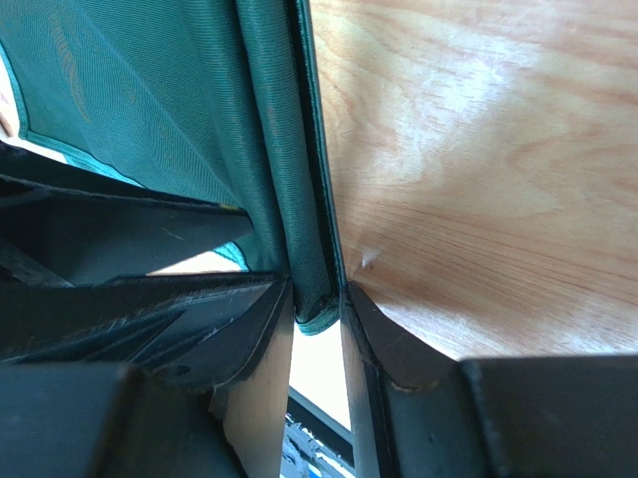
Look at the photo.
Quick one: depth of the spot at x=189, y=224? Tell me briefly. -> Looks like 151 millimeters.
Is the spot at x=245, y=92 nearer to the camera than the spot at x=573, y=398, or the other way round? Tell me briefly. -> The closer one is the spot at x=573, y=398.
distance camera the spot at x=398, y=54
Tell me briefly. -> 91 millimeters from the camera.
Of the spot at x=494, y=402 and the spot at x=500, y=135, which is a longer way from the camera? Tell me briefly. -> That's the spot at x=500, y=135.
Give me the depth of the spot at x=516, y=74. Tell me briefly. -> Looks like 78 millimeters.
